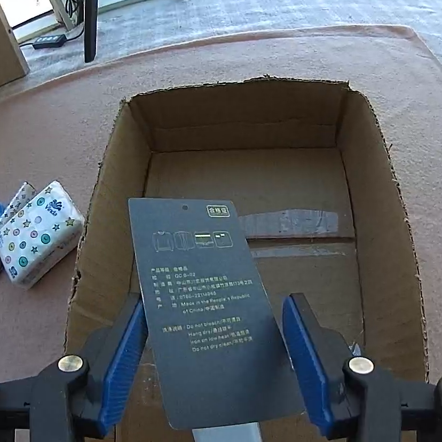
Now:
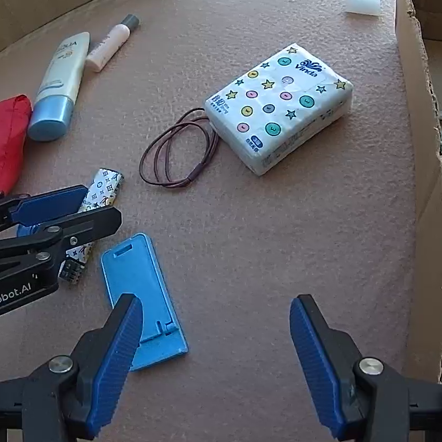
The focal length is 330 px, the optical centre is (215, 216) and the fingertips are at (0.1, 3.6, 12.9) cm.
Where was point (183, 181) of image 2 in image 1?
out of view
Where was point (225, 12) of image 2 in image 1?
[37, 135]
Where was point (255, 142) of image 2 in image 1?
[13, 271]
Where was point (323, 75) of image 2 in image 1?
[60, 214]
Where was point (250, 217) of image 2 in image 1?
[22, 320]
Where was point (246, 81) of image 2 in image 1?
[16, 220]
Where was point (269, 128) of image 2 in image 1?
[21, 261]
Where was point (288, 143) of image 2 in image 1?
[38, 269]
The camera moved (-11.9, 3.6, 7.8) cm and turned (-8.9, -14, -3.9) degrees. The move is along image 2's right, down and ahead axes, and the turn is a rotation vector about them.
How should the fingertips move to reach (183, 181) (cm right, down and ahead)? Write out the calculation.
In image 1: out of view, so can't triangulate
Depth by eye ≈ 20.4 cm
Right of the camera = (x − centre x) × depth ÷ focal length = (183 − 215) × 20.4 ÷ 330 = -2.0 cm
Down from the camera = (y − centre y) × depth ÷ focal length = (181 − 216) × 20.4 ÷ 330 = -2.2 cm
Offset = (right, down, depth) − fingertips = (-2.0, -2.2, 20.4) − (0.1, 3.6, 12.9) = (-2.1, -5.8, 7.5) cm
Is that point where the fingertips would close? no
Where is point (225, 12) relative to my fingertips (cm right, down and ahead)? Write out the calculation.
In image 1: (37, 135)
Lens distortion: too large to triangulate
Depth by eye ≈ 26.2 cm
Right of the camera ≈ 0.9 cm
Down from the camera ≈ -18.9 cm
Offset = (right, down, depth) − fingertips = (0.9, -18.9, 26.2) − (0.1, 3.6, 12.9) = (0.8, -22.5, 13.3) cm
Is that point where the fingertips would close? no
